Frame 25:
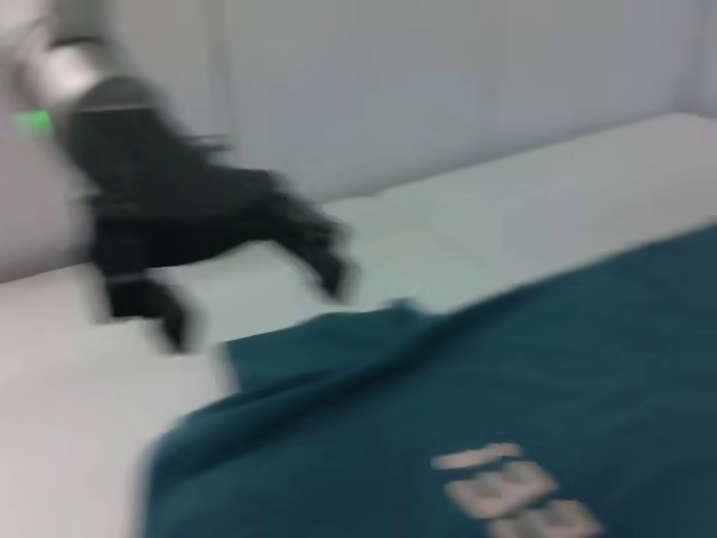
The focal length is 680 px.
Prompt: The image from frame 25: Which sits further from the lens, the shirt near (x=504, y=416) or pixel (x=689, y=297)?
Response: Pixel (x=689, y=297)

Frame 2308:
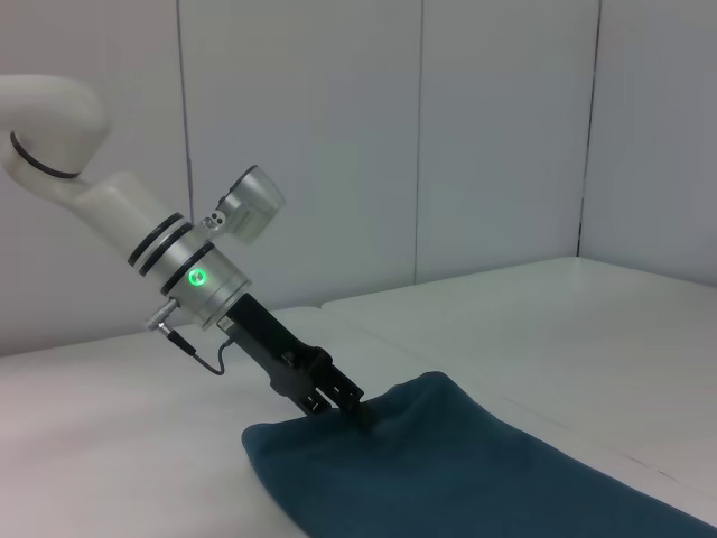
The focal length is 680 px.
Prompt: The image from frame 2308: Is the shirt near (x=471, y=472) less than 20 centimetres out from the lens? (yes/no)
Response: No

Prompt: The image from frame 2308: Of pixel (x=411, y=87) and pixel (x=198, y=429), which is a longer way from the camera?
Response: Pixel (x=411, y=87)

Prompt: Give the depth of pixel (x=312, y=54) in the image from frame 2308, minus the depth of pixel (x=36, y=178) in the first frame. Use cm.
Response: 19.5 centimetres

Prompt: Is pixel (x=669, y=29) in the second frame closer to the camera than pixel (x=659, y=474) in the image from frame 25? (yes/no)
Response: No

